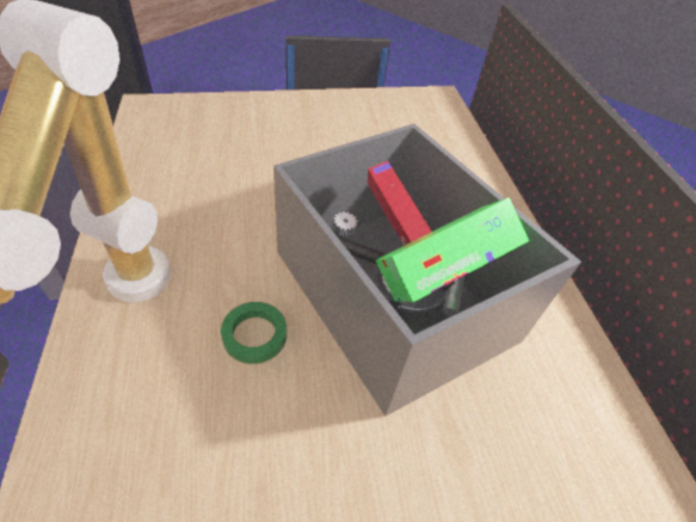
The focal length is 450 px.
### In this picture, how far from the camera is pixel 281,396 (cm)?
Roughly 73.0 cm.

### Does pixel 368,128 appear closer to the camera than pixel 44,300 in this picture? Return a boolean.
True

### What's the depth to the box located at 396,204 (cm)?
Roughly 77.1 cm.

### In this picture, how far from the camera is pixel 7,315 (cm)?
Roughly 181.1 cm.

